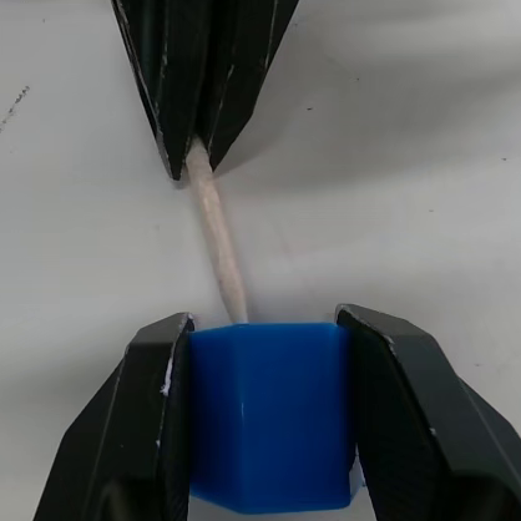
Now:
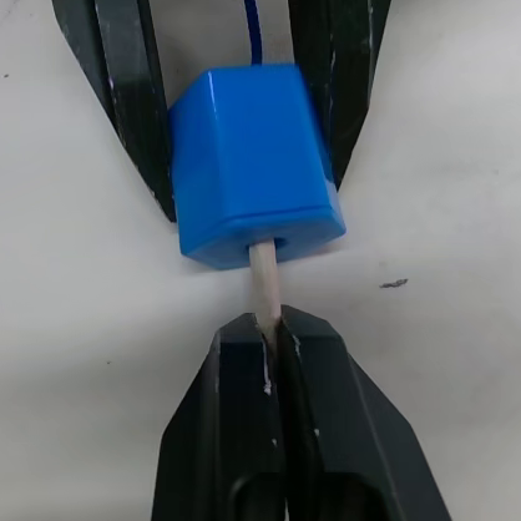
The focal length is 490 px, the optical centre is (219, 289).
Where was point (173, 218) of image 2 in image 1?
moved
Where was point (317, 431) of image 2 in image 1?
on the gripper
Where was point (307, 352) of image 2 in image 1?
on the gripper
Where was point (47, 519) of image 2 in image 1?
out of view
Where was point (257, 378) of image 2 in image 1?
on the gripper
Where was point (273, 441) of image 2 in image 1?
on the gripper
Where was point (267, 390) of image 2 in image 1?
on the gripper
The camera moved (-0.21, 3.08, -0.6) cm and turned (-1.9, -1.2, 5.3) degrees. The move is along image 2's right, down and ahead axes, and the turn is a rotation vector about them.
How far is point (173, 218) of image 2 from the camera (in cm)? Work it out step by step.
Match in image 1: it moved, so can't triangulate
Depth by eye ≈ 9.9 cm
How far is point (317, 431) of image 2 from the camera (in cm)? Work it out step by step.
Match in image 1: it moves with the camera, so can't triangulate
Depth by eye ≈ 6.2 cm
